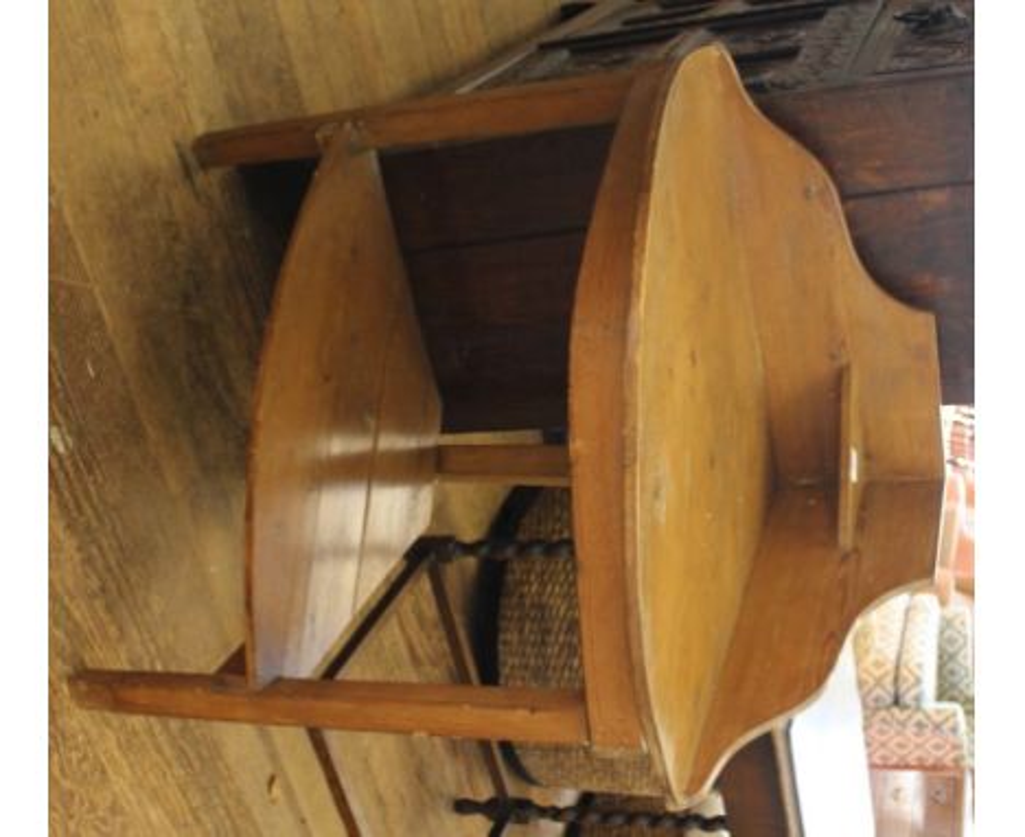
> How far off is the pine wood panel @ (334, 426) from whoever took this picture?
187.3 cm
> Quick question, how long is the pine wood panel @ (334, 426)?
54.0 cm
